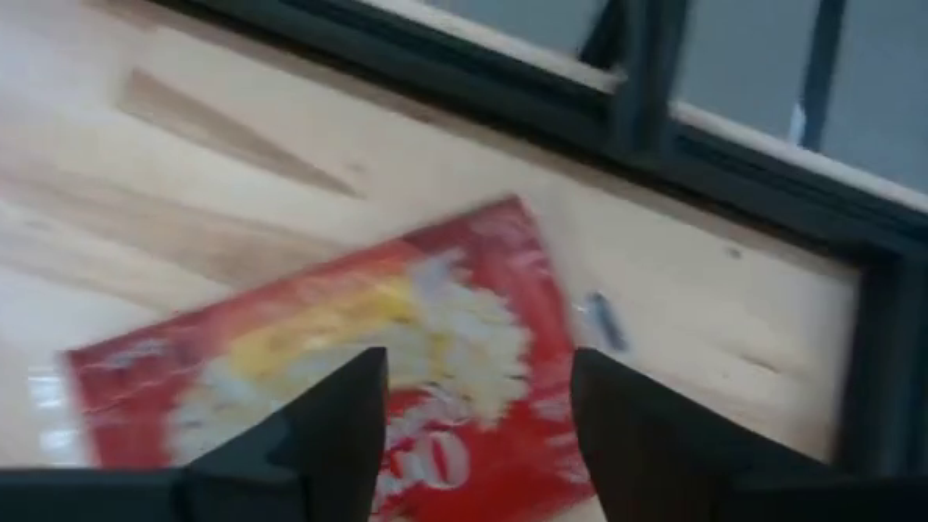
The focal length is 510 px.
> What distance is the popcorn bag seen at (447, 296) from the robot's fingertips? Roughly is fine. Spell it out.
six centimetres
